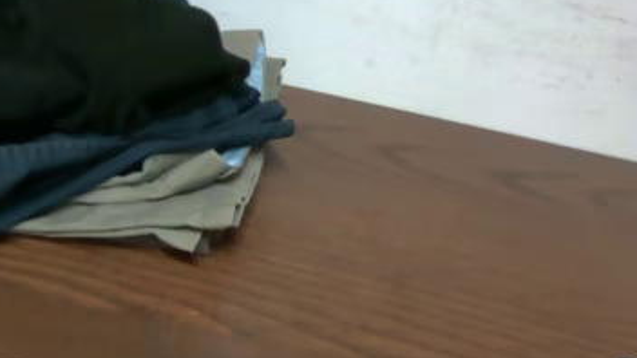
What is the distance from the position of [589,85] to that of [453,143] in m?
0.15

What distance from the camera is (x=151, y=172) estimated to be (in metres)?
0.36

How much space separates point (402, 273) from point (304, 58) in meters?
0.28

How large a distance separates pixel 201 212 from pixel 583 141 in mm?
439

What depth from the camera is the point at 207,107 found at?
399 millimetres

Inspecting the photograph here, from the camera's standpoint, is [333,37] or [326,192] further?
[333,37]

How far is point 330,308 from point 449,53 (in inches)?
12.94

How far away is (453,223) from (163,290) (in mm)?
229

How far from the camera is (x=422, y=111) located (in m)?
0.61

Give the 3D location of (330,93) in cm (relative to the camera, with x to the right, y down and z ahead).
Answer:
(1.2, -8.9, 61.2)

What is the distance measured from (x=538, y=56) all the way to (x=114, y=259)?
43.7 cm

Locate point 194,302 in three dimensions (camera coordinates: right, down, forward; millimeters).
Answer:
(-70, 70, 332)

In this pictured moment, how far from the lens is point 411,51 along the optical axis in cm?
58.2

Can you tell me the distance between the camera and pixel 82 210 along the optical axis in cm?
34.5

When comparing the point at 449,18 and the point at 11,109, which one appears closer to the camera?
the point at 11,109

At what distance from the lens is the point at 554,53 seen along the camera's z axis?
56.9 centimetres

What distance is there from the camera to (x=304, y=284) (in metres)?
0.36

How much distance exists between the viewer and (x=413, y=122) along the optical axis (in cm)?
59.7

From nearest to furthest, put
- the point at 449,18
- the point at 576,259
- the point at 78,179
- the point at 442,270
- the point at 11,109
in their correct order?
the point at 11,109
the point at 78,179
the point at 442,270
the point at 576,259
the point at 449,18

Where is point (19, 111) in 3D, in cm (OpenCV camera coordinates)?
(-15.8, -3.6, 31.1)

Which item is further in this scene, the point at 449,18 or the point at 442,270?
the point at 449,18

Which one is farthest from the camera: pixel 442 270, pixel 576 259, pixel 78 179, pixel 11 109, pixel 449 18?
pixel 449 18

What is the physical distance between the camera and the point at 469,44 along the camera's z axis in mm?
573
